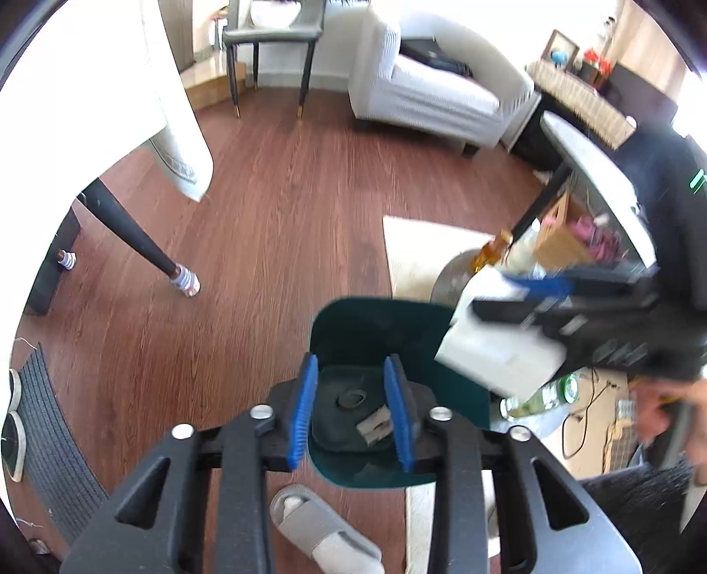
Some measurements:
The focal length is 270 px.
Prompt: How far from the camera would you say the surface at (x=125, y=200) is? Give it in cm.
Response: 66.9 cm

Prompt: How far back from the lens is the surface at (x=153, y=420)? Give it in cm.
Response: 41.7 cm

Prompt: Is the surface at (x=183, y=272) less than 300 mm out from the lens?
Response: No

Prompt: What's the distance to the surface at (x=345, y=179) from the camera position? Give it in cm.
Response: 85.4 cm

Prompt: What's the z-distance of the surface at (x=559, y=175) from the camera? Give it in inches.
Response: 14.4 in

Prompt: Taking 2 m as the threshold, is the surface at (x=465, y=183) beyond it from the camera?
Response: No

